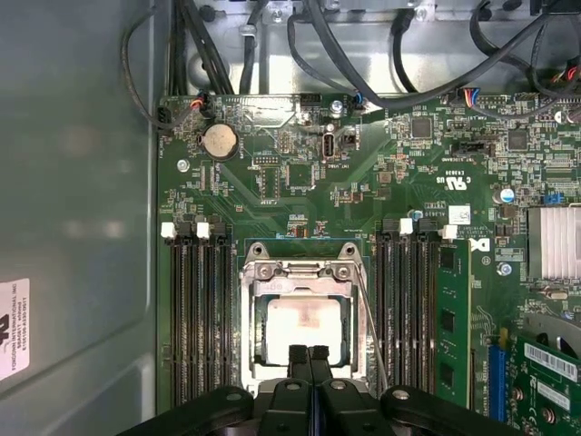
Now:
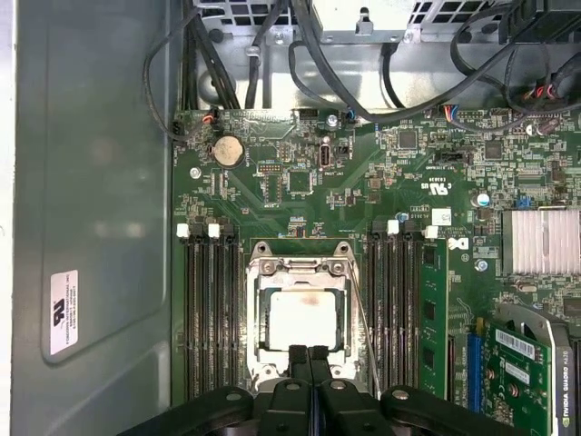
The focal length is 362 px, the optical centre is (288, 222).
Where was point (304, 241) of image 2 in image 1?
[305, 242]
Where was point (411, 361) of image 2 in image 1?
[426, 377]
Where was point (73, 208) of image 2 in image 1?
[24, 202]
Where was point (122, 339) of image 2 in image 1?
[93, 356]
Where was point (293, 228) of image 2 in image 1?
[293, 227]
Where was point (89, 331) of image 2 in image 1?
[46, 352]
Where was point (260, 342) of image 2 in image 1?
[256, 356]
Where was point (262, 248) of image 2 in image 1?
[258, 250]
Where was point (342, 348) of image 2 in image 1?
[348, 362]
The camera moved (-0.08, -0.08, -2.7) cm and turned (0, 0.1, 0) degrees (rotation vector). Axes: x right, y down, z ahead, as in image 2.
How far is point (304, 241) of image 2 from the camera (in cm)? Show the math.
Match in image 1: (305, 242)
Lens distortion: small
With the camera's turn undone = (305, 242) rotated by (0, -0.1, 0) degrees = (304, 242)
Shift in y = 242 − 241 = 1 px, too small to triangulate
Estimated depth ≈ 24.6 cm
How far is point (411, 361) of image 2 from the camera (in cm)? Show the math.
Match in image 1: (426, 377)
Lens distortion: small
With the camera's turn undone = (426, 377) rotated by (0, -0.1, 0) degrees = (425, 377)
Shift in y = 377 − 361 = 16 px
Pixels from centre = 377 − 222 = 155 px
Depth = (focal length × move down − pixels from centre × move ahead) / shift = (362 × (-0.08) − 155 × (-2.7)) / 16 = (-28.96 − (-418.5)) / 16 = 389.54 / 16 = 24.3 cm
